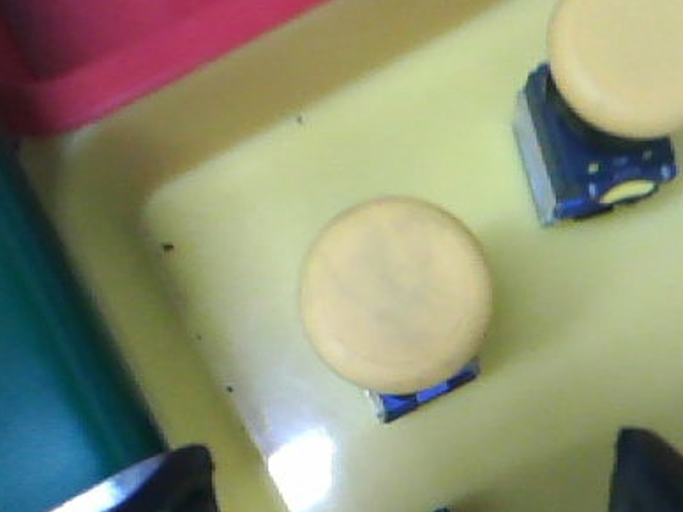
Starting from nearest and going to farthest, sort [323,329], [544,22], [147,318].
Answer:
[323,329] < [147,318] < [544,22]

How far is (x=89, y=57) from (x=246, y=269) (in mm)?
79

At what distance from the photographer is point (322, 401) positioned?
0.239 meters

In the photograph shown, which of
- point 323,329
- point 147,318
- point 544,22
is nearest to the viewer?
point 323,329

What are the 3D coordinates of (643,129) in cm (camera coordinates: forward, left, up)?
(17.2, -6.1, 2.6)

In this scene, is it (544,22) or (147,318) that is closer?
(147,318)

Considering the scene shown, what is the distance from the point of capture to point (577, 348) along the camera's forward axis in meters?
0.237

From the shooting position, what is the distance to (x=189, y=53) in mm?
228

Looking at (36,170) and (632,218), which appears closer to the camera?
(36,170)

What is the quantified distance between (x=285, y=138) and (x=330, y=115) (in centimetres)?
1.5

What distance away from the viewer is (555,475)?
0.230 m

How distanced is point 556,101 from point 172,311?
4.63 inches

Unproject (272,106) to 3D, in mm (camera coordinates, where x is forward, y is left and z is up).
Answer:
(250, 19, 42)

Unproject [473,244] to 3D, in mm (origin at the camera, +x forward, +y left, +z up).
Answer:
(168, -26, 2)

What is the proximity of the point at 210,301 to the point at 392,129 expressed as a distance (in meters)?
0.072

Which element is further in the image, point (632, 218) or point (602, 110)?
point (632, 218)

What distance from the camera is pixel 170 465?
106 mm

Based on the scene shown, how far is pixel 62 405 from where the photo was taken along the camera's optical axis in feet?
0.570

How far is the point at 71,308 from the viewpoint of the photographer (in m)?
0.183

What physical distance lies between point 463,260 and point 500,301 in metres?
0.079

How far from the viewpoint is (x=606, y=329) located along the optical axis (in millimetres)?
237

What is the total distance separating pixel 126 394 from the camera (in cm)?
17.9

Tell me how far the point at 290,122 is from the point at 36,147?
69 millimetres
